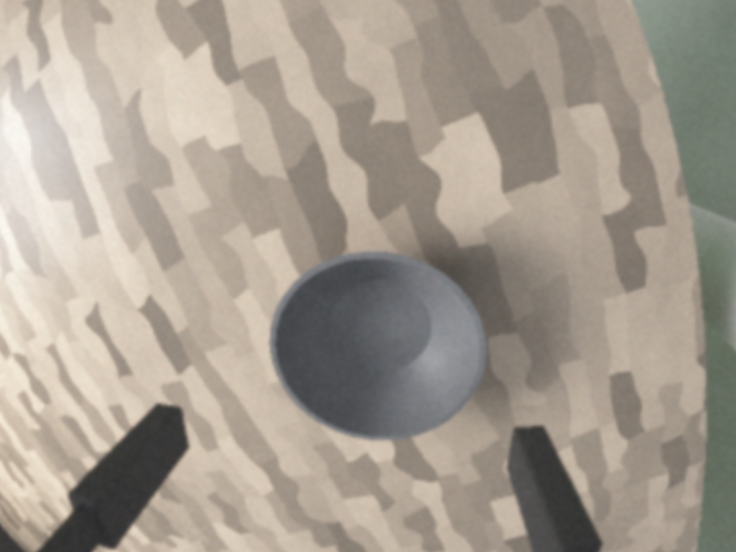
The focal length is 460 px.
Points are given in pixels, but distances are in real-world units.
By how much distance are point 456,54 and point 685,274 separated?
0.570ft

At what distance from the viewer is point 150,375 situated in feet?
0.896

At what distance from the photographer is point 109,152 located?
0.225m

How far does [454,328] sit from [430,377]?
3.2cm

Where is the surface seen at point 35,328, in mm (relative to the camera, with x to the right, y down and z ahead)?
(-247, 41, 276)

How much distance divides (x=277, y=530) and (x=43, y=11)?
1.304ft

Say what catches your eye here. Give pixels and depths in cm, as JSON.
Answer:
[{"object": "bowl", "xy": [377, 346], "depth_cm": 24.2}]

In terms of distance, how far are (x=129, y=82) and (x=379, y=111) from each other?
13.8cm

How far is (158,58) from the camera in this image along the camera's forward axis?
0.204 m

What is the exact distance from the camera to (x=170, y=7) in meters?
0.194

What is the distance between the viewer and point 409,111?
20.3 cm

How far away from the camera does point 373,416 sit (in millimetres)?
235

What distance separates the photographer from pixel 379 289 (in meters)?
0.231

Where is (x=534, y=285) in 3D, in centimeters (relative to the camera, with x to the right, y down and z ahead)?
(8.6, 0.5, 22.5)

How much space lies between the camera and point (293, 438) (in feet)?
0.906
